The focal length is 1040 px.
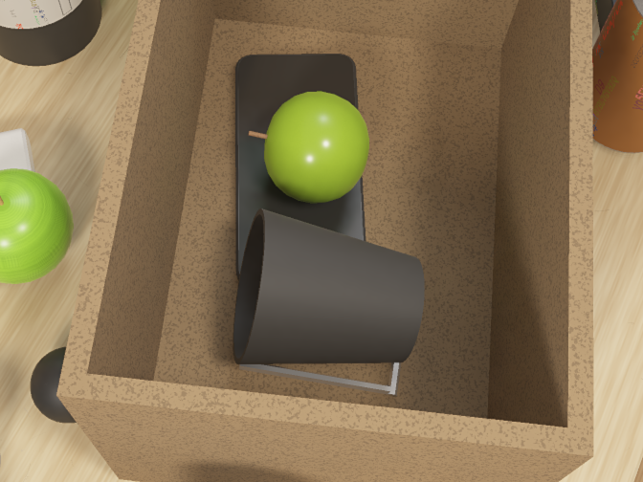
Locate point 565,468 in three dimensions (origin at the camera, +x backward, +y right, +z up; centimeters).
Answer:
(-40.7, 9.5, -8.9)

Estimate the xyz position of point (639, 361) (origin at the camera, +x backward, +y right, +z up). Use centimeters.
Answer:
(-57.8, 17.6, -6.7)

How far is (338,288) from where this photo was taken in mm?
509

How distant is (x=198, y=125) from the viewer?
0.622 meters

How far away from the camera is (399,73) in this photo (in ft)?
2.107

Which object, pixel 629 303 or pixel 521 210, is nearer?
pixel 521 210

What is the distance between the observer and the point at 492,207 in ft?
1.997

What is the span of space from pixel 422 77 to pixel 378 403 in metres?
0.208

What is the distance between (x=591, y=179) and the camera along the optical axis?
0.430 metres

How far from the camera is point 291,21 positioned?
648 mm

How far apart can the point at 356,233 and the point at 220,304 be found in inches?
3.41

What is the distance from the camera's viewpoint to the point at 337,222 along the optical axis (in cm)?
59.1

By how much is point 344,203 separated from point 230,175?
71 mm

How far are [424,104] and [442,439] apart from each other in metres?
0.295

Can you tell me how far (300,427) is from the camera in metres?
0.390

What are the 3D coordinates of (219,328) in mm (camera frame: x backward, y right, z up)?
(-572, -56, -48)

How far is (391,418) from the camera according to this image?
0.386m

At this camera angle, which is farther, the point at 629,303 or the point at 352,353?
the point at 629,303

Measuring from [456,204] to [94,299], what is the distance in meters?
0.271

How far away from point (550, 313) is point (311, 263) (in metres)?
0.125
